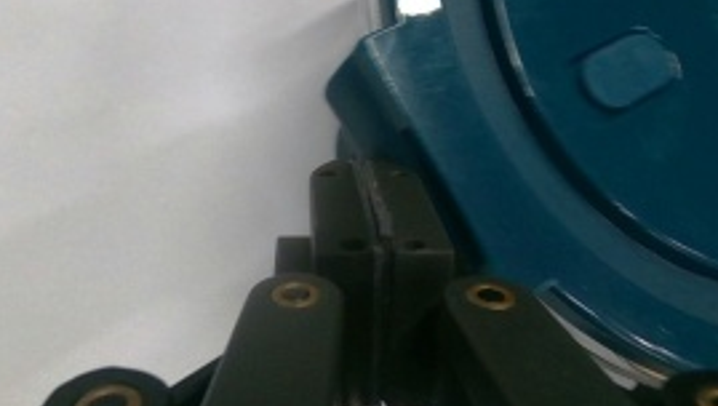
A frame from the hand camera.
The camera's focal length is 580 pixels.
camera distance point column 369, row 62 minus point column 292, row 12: -3 inches
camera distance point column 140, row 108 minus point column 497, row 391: 3 inches
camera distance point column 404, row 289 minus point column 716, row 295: -1 inch
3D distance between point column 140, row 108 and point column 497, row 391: 5 inches
